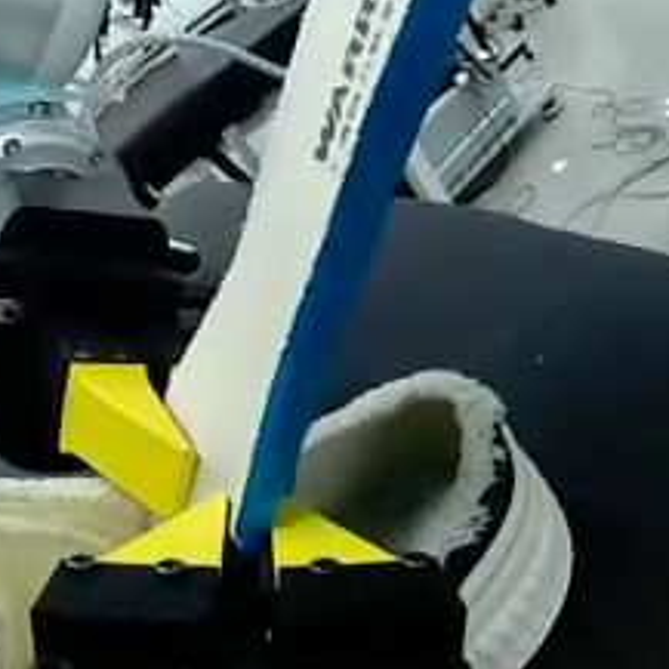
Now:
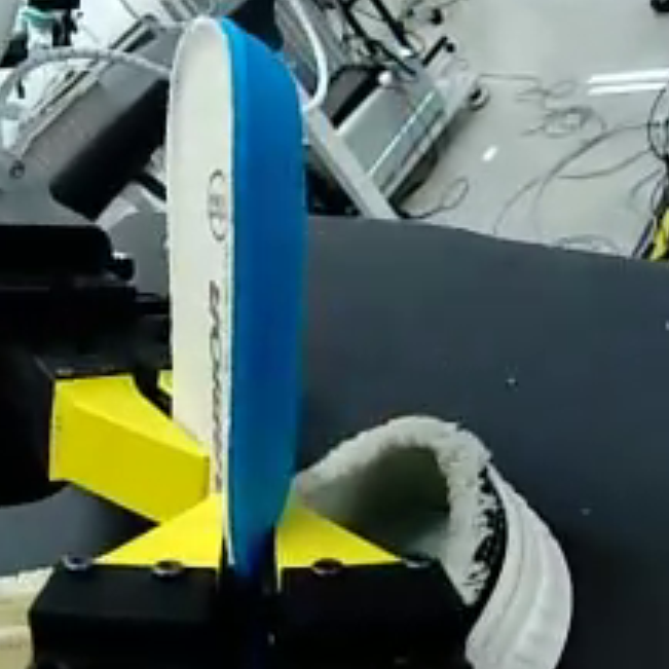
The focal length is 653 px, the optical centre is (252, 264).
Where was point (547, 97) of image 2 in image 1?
[619, 113]
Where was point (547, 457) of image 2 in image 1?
[564, 434]
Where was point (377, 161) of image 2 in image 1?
[446, 160]
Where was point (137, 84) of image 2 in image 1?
[213, 62]
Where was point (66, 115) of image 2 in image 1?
[141, 85]
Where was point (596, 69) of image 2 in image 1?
out of view
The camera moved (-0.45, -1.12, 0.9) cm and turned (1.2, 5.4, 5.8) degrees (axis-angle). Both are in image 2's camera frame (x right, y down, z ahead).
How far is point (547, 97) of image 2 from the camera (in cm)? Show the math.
Same point in image 1: (619, 113)
Lens distortion: too large to triangulate
Depth by eye ≈ 172.0 cm
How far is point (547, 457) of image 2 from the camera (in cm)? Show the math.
Same point in image 1: (564, 434)
Lens distortion: too large to triangulate
Depth by eye ≈ 16.9 cm
